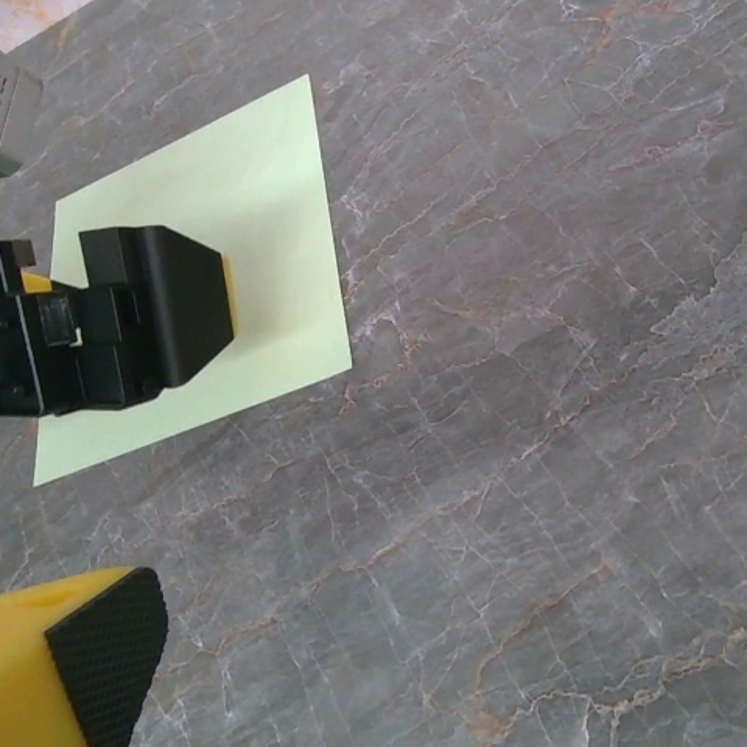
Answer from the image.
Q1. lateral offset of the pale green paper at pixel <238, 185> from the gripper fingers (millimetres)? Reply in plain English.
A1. Lining my fingers up with the pale green paper at pixel <238, 185> takes a sideways move of 121 millimetres left.

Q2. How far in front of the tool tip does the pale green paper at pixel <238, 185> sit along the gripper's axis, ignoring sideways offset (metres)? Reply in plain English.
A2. The gripper's remaining advance to be level with the pale green paper at pixel <238, 185> is 0.276 metres.

